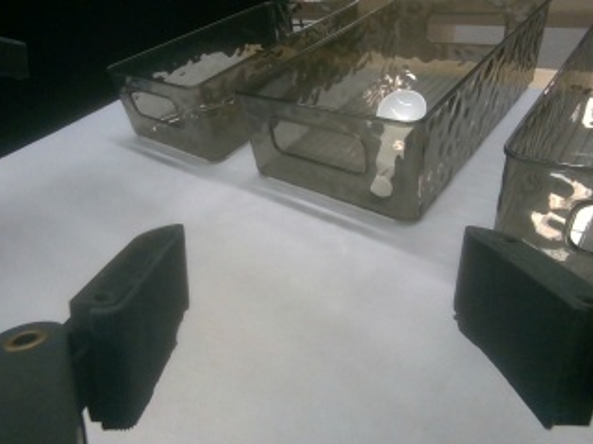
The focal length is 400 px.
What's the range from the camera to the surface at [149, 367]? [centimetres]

The surface at [149, 367] sits about 6.9 cm away.

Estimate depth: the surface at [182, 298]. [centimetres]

About 8.3 cm from the camera.

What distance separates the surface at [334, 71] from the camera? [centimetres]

The depth is 39.7 cm.

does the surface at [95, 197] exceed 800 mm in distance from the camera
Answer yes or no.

No

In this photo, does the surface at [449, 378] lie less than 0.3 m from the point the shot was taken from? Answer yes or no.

Yes

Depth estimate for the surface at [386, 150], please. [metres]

Around 0.246 m.

